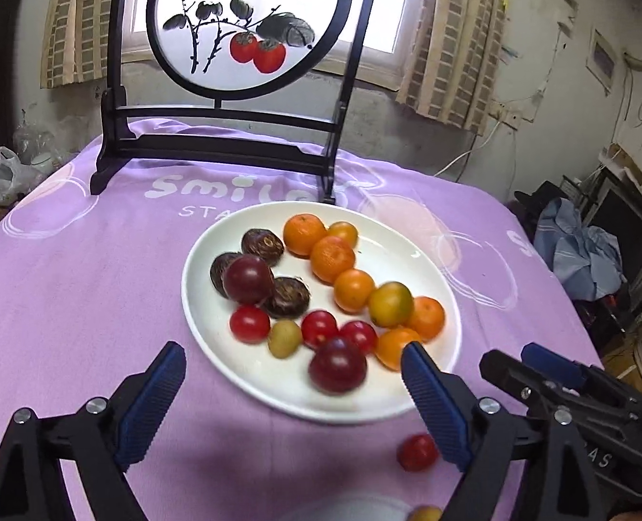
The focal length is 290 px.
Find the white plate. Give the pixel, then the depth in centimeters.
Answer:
(220,359), 17.8 centimeters

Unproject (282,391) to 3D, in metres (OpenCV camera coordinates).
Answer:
(-0.026, 0.094, 0.194)

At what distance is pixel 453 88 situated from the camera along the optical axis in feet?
2.358

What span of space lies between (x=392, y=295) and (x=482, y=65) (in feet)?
3.021

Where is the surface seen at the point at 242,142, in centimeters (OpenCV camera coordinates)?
(-11.2, -17.5, 39.6)

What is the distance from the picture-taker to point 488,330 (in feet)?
0.973

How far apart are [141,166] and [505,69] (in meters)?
1.255

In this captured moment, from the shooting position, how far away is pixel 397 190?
0.477 meters

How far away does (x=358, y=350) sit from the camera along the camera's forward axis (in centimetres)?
19.4

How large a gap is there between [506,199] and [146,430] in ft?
4.903

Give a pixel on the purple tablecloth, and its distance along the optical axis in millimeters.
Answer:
(72, 287), 206 millimeters

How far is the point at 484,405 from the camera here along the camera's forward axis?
0.072 m

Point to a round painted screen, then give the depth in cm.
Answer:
[244,19], 26.6 cm

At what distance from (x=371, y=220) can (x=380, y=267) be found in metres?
0.060

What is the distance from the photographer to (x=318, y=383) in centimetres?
18.7

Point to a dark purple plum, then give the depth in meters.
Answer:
(338, 364), 0.184 meters

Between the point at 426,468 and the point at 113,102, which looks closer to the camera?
the point at 426,468

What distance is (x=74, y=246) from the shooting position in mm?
241

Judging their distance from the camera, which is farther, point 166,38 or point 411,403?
point 166,38

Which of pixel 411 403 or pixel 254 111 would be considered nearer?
pixel 411 403

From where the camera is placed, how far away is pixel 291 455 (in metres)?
0.167
